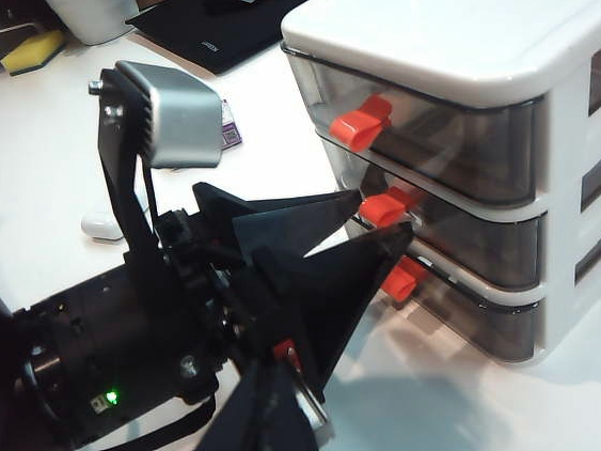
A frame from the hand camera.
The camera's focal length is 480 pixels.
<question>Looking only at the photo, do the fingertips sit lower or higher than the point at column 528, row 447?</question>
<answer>higher</answer>
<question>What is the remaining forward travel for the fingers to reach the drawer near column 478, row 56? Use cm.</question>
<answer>9.3 centimeters</answer>
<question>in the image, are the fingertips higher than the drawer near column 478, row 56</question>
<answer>no</answer>
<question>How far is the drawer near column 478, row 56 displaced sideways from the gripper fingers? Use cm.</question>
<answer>right by 5.9 centimeters</answer>
